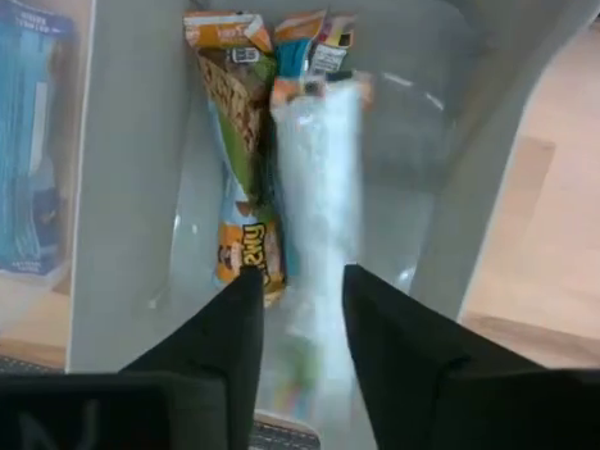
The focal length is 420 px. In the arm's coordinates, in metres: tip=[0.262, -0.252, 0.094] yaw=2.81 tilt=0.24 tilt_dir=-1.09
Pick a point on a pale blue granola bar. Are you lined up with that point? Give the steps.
Pale blue granola bar: pixel (316, 169)
Where the gripper would land: (326, 227)
Error right in the image ≈ -0.005 m
Error up in the image ≈ 0.025 m
Image right, in the arm's axes = (cos(yaw), sin(yaw)) = (cos(2.81), sin(2.81)) = (-0.946, 0.326)
Image up, in the arm's axes = (-sin(yaw), cos(yaw)) = (-0.326, -0.946)
Move = error right × image right + error up × image up = -0.005 × (-0.946, 0.326) + 0.025 × (-0.326, -0.946) = (-0.003, -0.025) m
Goal = tip + move = (0.262, -0.252) + (-0.003, -0.025) = (0.259, -0.277) m
Distance to move = √((-0.003)² + (-0.025)²) = 0.025 m
Lined up (within 0.02 m)? 0.025 ≥ 0.02, so no
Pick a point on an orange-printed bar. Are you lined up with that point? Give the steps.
Orange-printed bar: pixel (237, 142)
Where the gripper would land: (326, 227)
Error right in the image ≈ -0.039 m
Error up in the image ≈ 0.035 m
Image right, in the arm's axes = (cos(yaw), sin(yaw)) = (cos(2.81), sin(2.81)) = (-0.946, 0.326)
Image up, in the arm's axes = (-sin(yaw), cos(yaw)) = (-0.326, -0.946)
Move = error right × image right + error up × image up = -0.039 × (-0.946, 0.326) + 0.035 × (-0.326, -0.946) = (0.025, -0.046) m
Goal = tip + move = (0.262, -0.252) + (0.025, -0.046) = (0.287, -0.298) m
Distance to move = √(0.025² + (-0.046)²) = 0.052 m
Lined up (within 0.02 m)? 0.052 ≥ 0.02, so no
